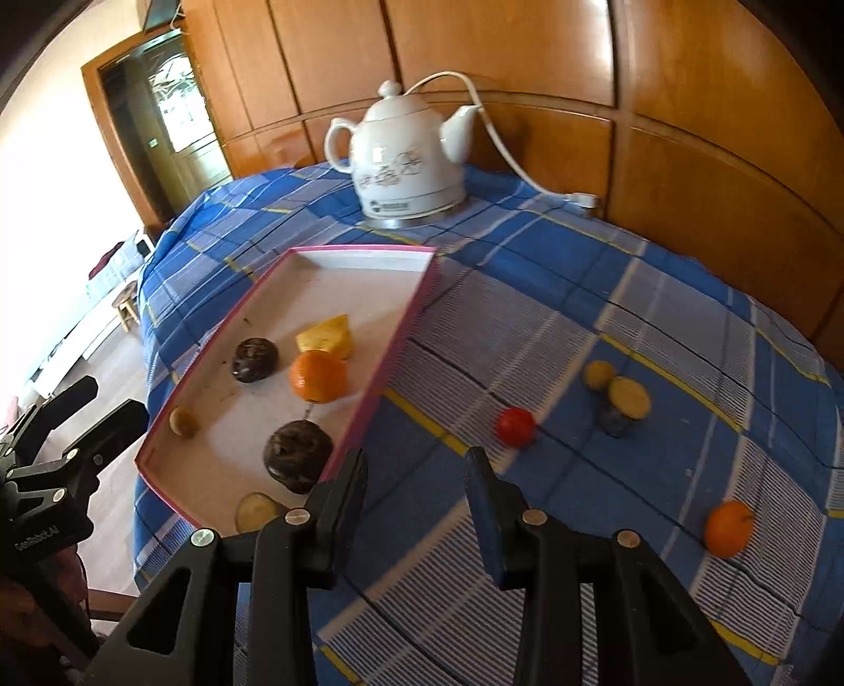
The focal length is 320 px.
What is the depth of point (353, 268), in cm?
33.9
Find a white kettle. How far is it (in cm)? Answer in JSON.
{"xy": [409, 155], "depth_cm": 31.5}
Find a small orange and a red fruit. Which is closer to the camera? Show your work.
Small orange: pixel (317, 374), depth ≈ 20.9 cm
Red fruit: pixel (514, 425), depth ≈ 18.8 cm
Comparison: 18.8 < 20.9
Closer to the camera: red fruit
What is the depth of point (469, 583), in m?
0.149
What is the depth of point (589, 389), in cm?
21.6
